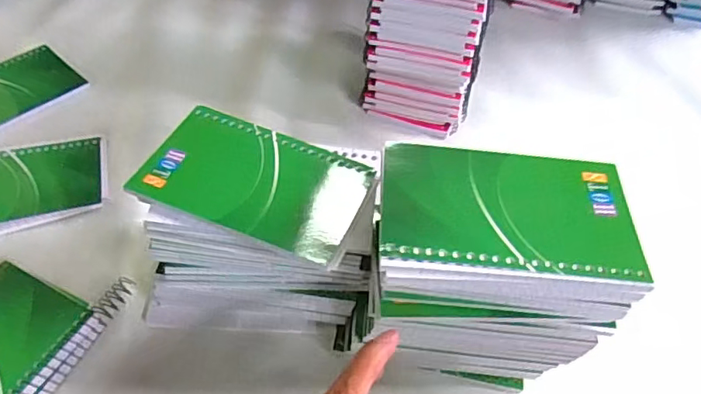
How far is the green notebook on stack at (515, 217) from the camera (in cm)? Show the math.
Edges: (380, 202), (636, 228)
True size: about 13.3 cm
Size in the image = sqrt((636 - 380)^2 + (228 - 202)^2) = 257 px
Focal length: about 560 px
Depth = focal length * true size / size in the image = 560 * 13.3 / 257 = 29.0 cm
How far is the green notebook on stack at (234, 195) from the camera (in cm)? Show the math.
Edges: (154, 151), (352, 222)
True size: about 12.8 cm
Size in the image = sqrt((352 - 154)^2 + (222 - 151)^2) = 210 px
Depth = focal length * true size / size in the image = 560 * 12.8 / 210 = 34.1 cm
